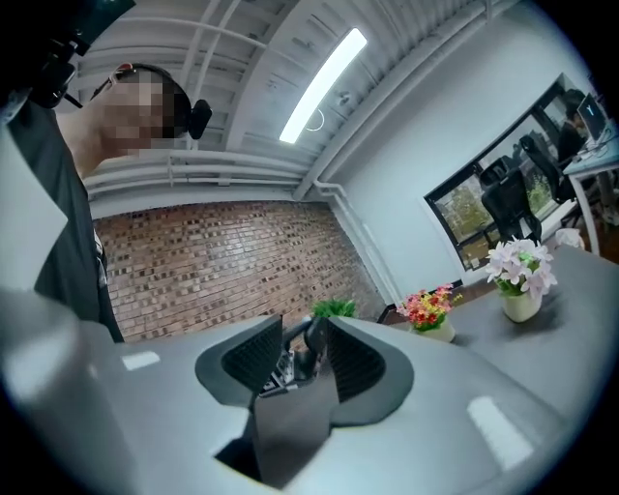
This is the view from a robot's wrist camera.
Query: Tell me how far into the scene the surface at (255, 196) sits, measured from the camera.
Result: 1.92 meters.
Query: What is the range offset of the surface at (272, 202) behind the surface at (424, 301)?
Result: 1.69 meters.
Query: Estimate depth: the surface at (252, 163).
Result: 1.73 meters.
